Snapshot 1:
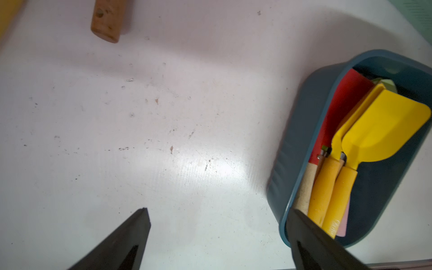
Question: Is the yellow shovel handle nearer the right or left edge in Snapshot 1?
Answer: Right

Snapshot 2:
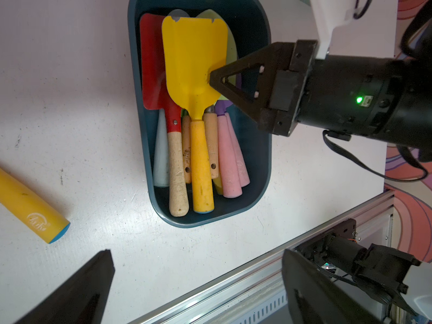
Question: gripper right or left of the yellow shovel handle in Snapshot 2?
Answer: Right

